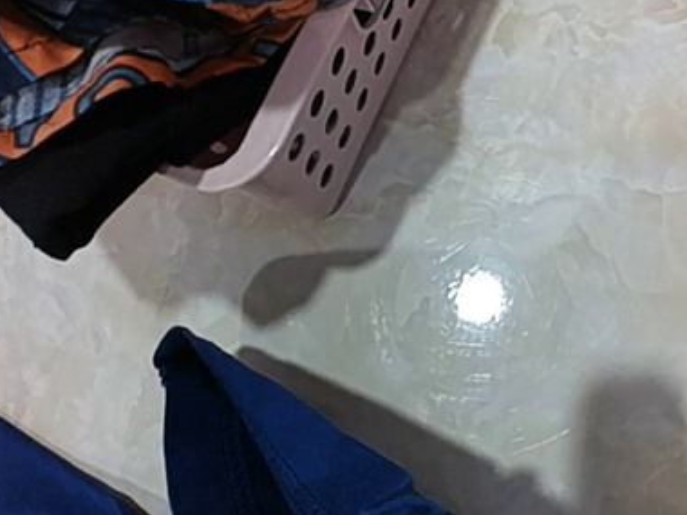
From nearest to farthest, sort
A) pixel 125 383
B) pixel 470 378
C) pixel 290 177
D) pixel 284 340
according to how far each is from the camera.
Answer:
pixel 290 177, pixel 470 378, pixel 284 340, pixel 125 383

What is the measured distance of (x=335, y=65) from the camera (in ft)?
0.600

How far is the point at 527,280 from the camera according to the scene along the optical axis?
204 millimetres

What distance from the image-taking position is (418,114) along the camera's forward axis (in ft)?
0.743

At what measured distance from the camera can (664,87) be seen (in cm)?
19.8

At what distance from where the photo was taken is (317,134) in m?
0.188

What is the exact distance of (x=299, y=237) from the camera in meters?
0.233

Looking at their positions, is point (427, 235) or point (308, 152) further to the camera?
point (427, 235)

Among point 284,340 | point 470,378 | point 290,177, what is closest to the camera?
point 290,177

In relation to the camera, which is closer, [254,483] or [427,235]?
[254,483]

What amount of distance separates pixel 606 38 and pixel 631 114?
0.107 ft

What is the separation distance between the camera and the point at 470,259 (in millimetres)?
211

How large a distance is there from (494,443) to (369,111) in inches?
4.94

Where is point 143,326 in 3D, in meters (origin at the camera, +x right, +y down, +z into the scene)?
(-0.084, 0.029, 0.250)

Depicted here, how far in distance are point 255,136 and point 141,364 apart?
0.137 m

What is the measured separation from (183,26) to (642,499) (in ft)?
0.653

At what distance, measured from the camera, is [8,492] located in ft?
0.853

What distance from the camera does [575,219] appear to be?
0.201 meters

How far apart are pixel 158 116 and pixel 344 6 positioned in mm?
54

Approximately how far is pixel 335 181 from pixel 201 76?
0.262 ft

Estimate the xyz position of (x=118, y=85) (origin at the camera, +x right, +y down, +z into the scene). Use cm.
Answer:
(-4.9, -3.6, 12.4)

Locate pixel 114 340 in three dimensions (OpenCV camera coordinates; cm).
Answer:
(-9.9, 3.6, 25.4)

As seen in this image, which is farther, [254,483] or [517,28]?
[517,28]
